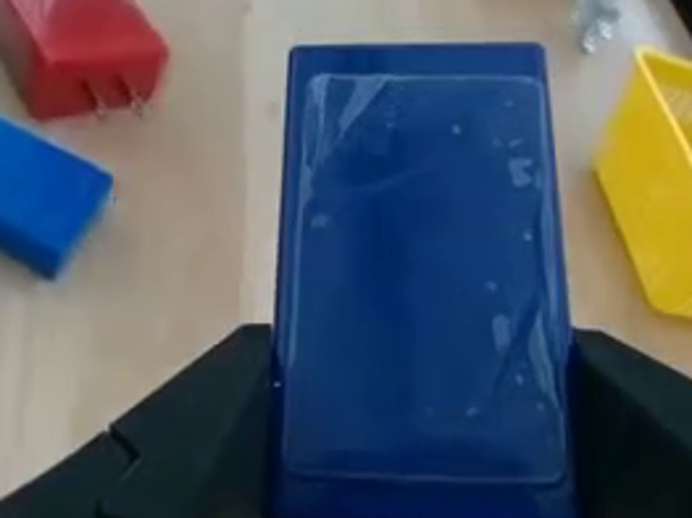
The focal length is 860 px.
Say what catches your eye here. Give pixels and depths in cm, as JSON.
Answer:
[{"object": "blue block", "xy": [422, 282], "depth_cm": 10.3}]

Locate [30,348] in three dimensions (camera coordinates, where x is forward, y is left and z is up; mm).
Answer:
(230, 86, -24)

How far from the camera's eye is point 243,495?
3.28 inches

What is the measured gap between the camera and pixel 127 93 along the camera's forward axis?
0.957 ft

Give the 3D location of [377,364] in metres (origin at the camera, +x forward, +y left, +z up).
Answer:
(0.100, -0.004, -0.012)

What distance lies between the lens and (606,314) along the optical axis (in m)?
0.34

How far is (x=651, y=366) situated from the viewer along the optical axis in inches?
3.60

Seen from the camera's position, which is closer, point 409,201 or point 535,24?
point 409,201

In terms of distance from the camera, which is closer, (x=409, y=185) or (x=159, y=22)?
(x=409, y=185)

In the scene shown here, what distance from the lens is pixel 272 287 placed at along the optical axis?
10.92 inches

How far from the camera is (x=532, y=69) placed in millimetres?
112

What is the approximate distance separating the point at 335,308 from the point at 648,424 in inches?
1.51

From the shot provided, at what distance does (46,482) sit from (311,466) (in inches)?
1.46

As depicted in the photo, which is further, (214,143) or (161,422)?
(214,143)

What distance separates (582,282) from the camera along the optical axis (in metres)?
0.34

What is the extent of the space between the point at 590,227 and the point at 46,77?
229 mm

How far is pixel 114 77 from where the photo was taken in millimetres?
283

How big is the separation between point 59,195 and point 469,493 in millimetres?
185
